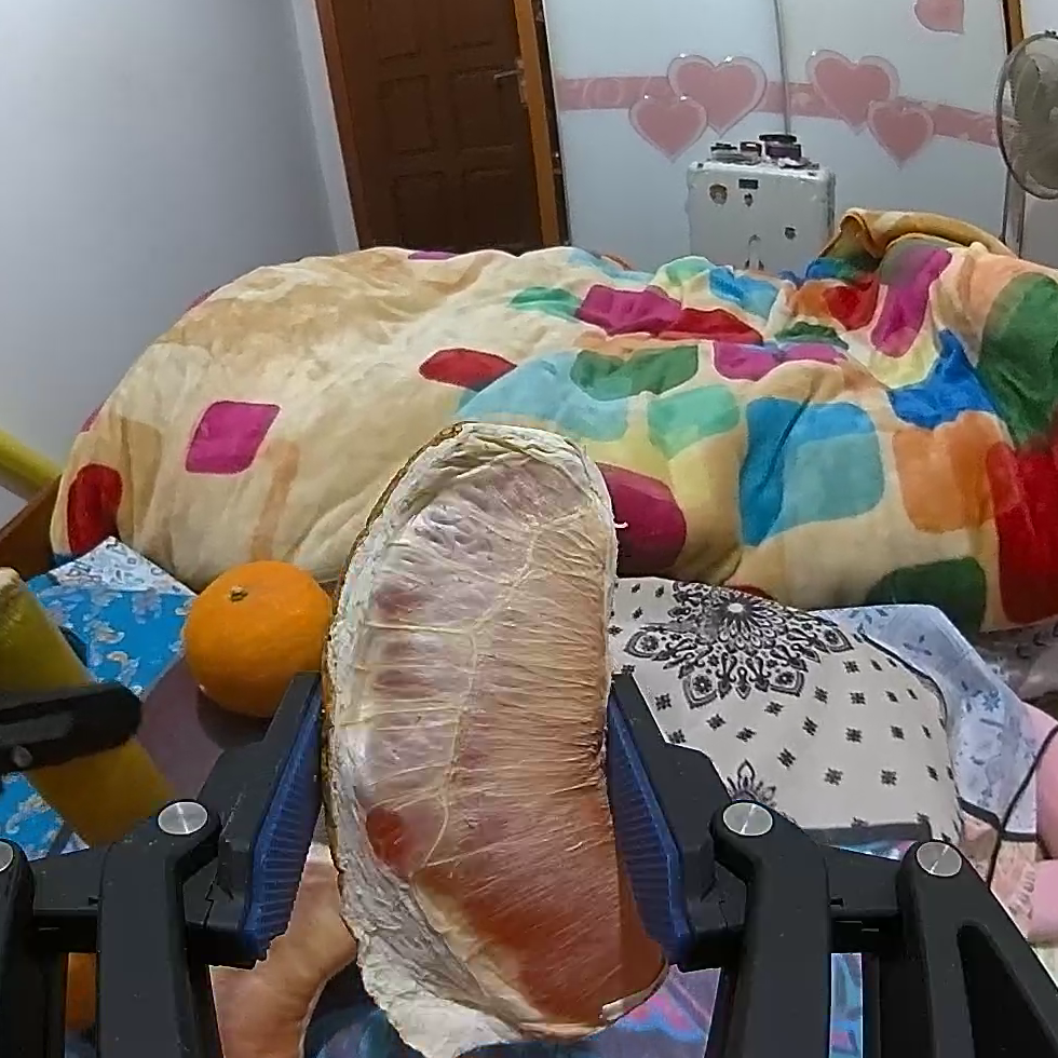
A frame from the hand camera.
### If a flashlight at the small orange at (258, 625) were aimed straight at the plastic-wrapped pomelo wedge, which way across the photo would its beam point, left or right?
right

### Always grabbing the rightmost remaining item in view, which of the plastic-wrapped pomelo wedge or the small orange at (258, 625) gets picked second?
the small orange

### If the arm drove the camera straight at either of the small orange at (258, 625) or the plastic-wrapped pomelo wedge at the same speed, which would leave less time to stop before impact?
the plastic-wrapped pomelo wedge

